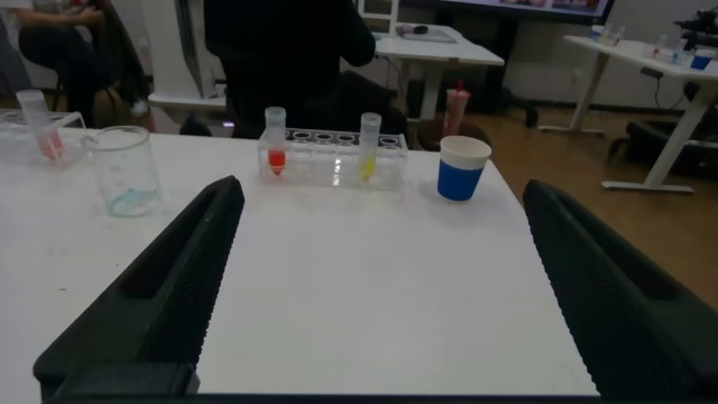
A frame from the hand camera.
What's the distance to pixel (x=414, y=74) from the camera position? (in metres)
3.091 m, roughly.
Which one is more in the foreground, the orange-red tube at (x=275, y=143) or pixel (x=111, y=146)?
Pixel (x=111, y=146), it seems.
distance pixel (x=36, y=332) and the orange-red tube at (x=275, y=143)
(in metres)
They're about 0.365 m apart.
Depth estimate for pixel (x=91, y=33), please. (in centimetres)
It's roughly 228.5 cm from the lens.
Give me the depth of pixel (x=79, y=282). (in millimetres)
About 406 mm.
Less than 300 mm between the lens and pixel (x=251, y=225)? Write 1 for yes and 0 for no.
0
